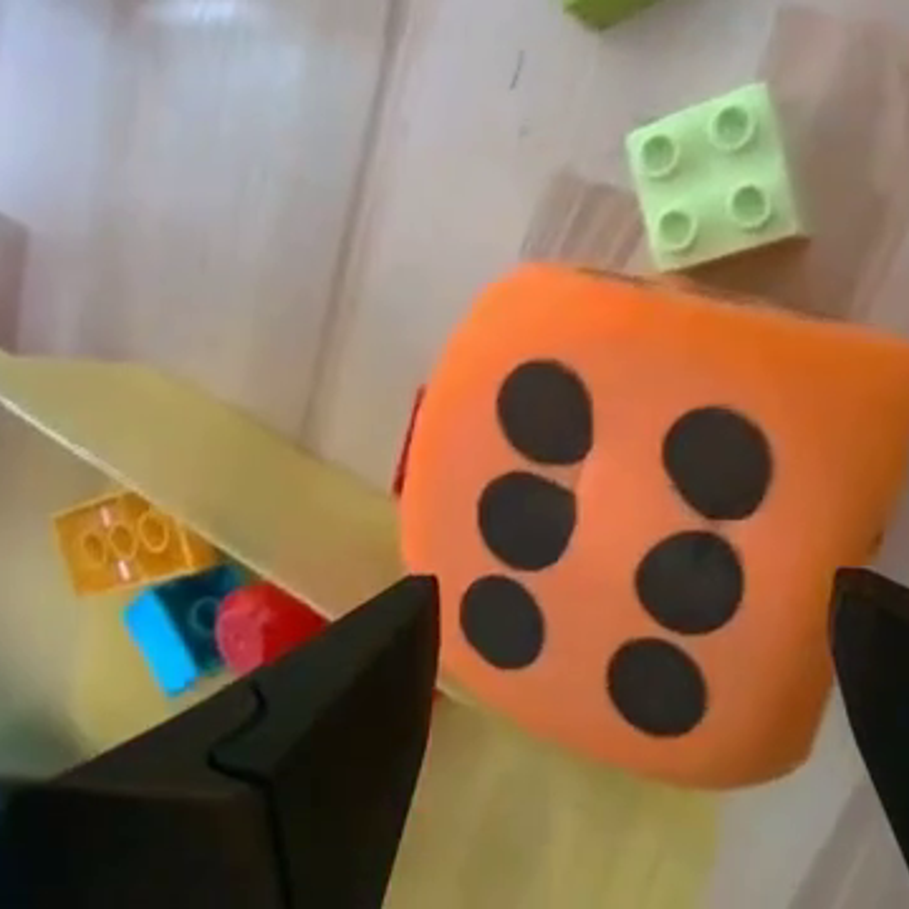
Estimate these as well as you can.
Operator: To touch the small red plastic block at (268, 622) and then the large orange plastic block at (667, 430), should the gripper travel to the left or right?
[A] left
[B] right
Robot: [B]
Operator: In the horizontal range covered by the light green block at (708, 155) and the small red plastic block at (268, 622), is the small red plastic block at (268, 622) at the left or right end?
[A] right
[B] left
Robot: [B]
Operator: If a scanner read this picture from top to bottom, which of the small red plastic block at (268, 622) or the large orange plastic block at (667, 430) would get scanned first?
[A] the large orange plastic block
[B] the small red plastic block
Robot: [A]
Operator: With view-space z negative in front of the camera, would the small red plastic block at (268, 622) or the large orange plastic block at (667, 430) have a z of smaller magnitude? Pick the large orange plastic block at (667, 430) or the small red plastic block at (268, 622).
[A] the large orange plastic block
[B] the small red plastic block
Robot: [A]
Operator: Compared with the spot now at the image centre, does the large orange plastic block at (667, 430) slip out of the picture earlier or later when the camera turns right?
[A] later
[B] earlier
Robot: [A]
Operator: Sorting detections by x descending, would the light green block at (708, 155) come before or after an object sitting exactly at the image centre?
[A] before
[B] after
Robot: [A]
